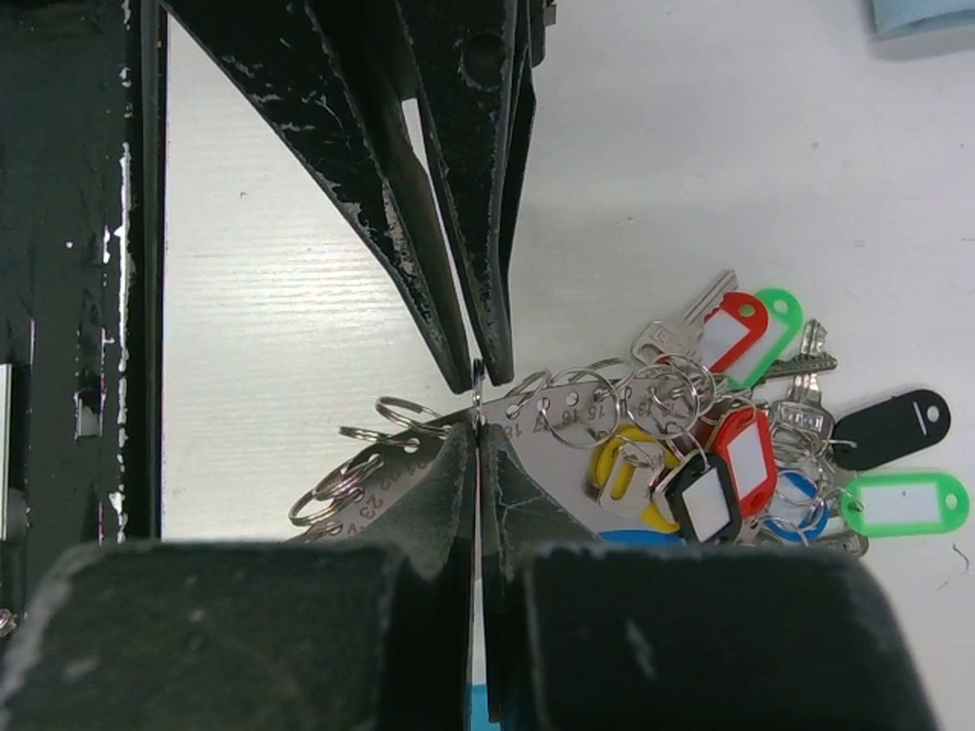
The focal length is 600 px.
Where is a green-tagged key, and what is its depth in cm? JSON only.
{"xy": [895, 503], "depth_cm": 22.2}
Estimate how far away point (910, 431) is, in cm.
22.2
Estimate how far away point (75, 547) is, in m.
0.232
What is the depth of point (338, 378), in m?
0.235
